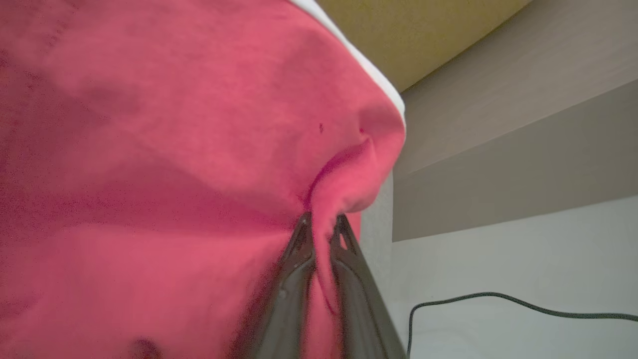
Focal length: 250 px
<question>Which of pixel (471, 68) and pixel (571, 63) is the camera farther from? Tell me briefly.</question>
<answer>Pixel (471, 68).</answer>
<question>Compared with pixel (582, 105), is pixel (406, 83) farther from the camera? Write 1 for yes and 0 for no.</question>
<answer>1</answer>
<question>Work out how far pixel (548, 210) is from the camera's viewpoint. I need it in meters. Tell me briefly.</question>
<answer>0.396 m.</answer>
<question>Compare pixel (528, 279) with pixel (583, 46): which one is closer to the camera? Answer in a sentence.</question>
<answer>It's pixel (583, 46).</answer>
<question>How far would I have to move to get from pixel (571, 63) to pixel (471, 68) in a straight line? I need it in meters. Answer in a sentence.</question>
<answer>That's roughly 0.122 m.</answer>
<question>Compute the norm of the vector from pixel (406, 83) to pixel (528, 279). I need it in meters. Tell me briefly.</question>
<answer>Around 0.382 m, point to point.</answer>
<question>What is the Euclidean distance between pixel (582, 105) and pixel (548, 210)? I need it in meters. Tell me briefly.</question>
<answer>Estimated: 0.227 m.</answer>
